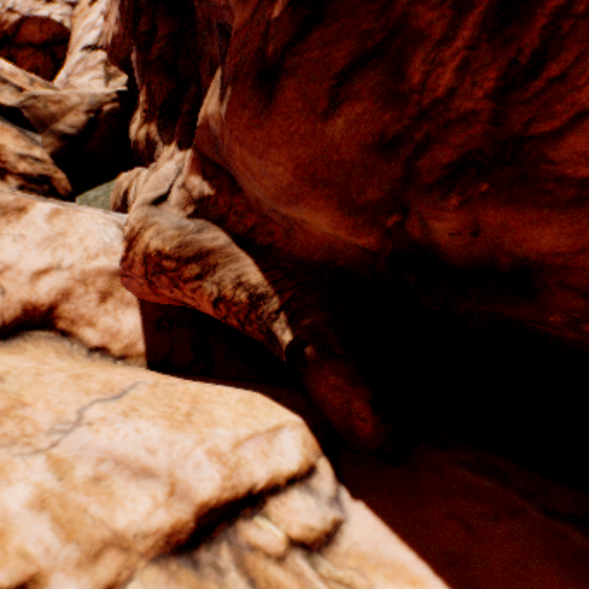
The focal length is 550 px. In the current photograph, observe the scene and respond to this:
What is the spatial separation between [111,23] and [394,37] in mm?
17421

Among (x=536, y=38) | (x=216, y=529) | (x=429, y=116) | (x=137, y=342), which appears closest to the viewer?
(x=536, y=38)

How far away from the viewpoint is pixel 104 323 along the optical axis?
11095mm

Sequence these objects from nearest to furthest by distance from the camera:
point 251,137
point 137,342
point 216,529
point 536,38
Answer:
1. point 536,38
2. point 216,529
3. point 251,137
4. point 137,342

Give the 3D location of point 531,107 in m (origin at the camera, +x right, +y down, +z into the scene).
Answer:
(2.10, -1.67, 4.97)

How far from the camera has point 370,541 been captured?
21.8 feet

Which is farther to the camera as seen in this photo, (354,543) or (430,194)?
(354,543)

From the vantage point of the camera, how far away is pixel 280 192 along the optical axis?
7527 millimetres

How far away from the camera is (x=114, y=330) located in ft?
36.2

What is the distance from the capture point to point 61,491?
6.57 metres

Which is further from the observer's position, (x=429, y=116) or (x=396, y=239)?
(x=396, y=239)

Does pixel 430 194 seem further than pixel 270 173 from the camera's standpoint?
No

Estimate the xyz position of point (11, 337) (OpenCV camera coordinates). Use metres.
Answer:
(-5.71, 0.86, 10.87)

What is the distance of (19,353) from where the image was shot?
35.1 feet

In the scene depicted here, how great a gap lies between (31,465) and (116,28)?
17.0m

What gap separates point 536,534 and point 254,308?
456 centimetres

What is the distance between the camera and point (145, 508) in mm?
6546

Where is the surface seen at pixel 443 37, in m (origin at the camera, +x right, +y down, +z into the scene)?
(1.42, -2.48, 5.29)

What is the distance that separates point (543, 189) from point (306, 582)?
192 inches

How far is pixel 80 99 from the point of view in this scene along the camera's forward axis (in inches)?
808

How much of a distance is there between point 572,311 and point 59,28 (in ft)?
109

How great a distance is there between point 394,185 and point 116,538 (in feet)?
16.8

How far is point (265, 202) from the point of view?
8.46m
